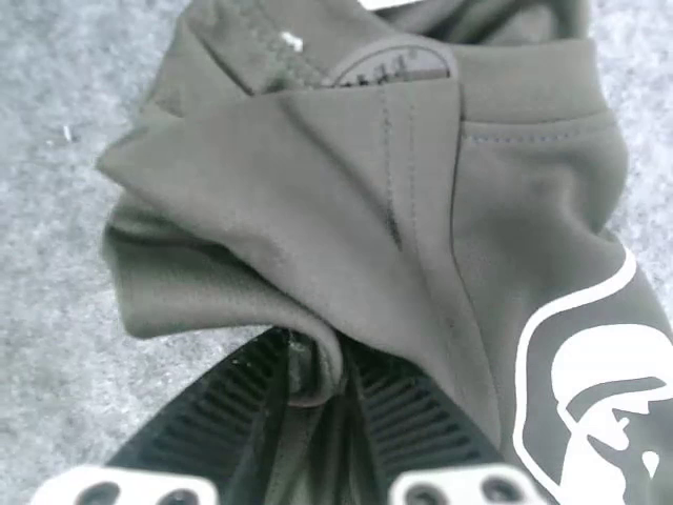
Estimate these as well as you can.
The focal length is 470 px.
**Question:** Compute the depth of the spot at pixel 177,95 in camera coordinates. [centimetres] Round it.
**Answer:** 12

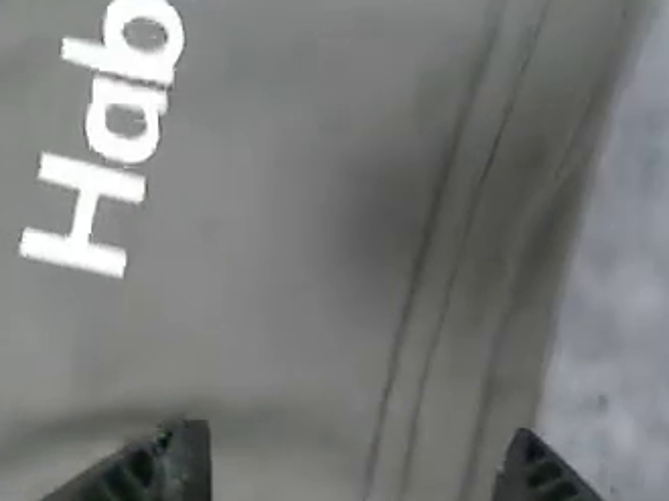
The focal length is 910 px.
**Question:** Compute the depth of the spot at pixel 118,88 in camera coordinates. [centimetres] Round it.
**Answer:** 17

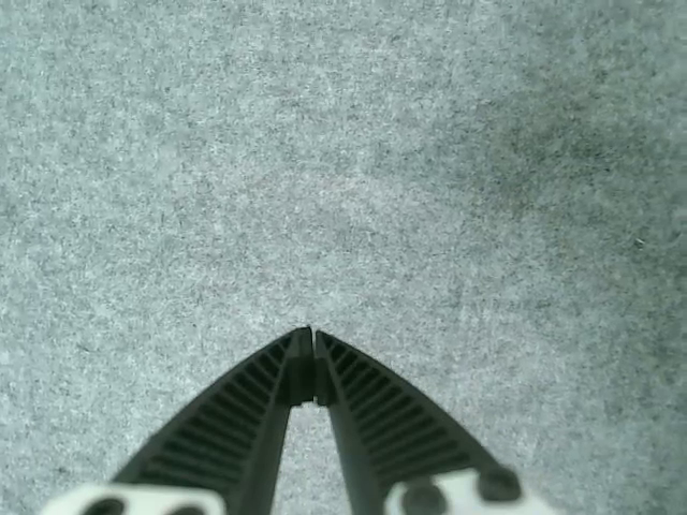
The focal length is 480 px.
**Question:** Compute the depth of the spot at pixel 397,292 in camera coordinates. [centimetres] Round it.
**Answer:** 26

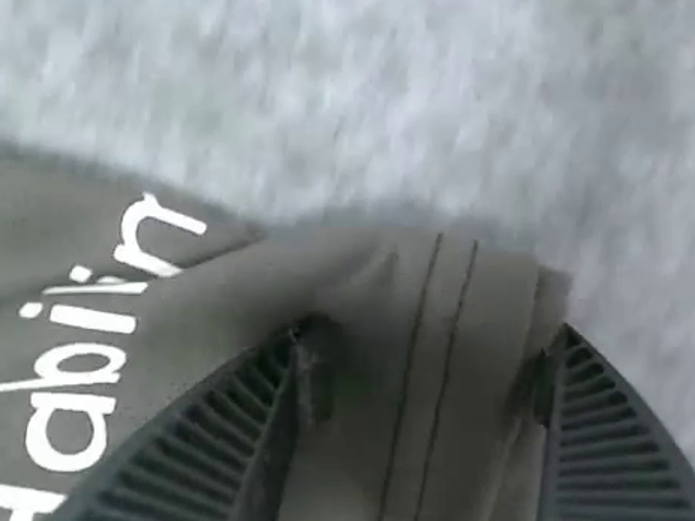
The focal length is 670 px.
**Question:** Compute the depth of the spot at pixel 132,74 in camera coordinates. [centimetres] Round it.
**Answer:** 12

